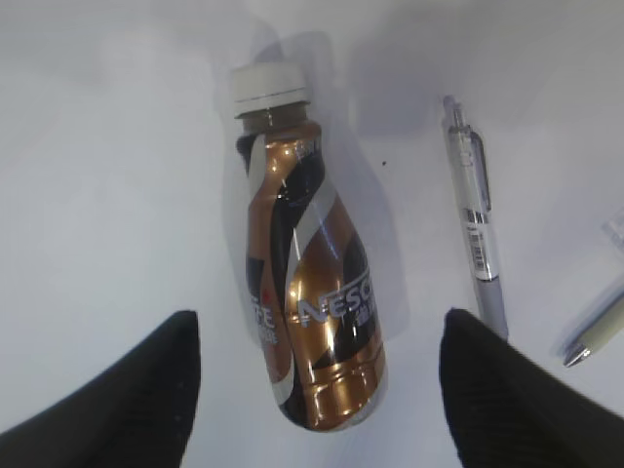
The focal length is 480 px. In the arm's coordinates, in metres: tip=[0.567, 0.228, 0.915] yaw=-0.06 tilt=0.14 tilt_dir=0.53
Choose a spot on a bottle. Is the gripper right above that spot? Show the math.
Bottle: pixel (308, 277)
Where the gripper would land: (295, 239)
Offset right in the picture ≈ 0.005 m
Offset up in the picture ≈ -0.015 m
Picture right, in the arm's axes = (cos(yaw), sin(yaw)) = (cos(-0.06), sin(-0.06)) = (0.998, -0.060)
Picture up, in the arm's axes = (-sin(yaw), cos(yaw)) = (0.060, 0.998)
Move = offset right × picture right + offset up × picture up = 0.005 × (0.998, -0.060) + (-0.015) × (0.060, 0.998) = (0.004, -0.015) m
New position = tip + move = (0.567, 0.228) + (0.004, -0.015) = (0.571, 0.213) m
Distance to move = √(0.004² + (-0.015)²) = 0.016 m
Lined up (within 0.02 m)? 0.016 < 0.02, so yes
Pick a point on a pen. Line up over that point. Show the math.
Pen: pixel (466, 155)
Where the gripper would land: (295, 239)
Offset right in the picture ≈ 0.088 m
Offset up in the picture ≈ 0.027 m
Picture right, in the arm's axes = (cos(yaw), sin(yaw)) = (cos(-0.06), sin(-0.06)) = (0.998, -0.060)
Picture up, in the arm's axes = (-sin(yaw), cos(yaw)) = (0.060, 0.998)
Move = offset right × picture right + offset up × picture up = 0.088 × (0.998, -0.060) + 0.027 × (0.060, 0.998) = (0.089, 0.022) m
New position = tip + move = (0.567, 0.228) + (0.089, 0.022) = (0.656, 0.250) m
Distance to move = √(0.089² + 0.022²) = 0.092 m
Lined up already (within 0.02 m)? 0.092 ≥ 0.02, so no
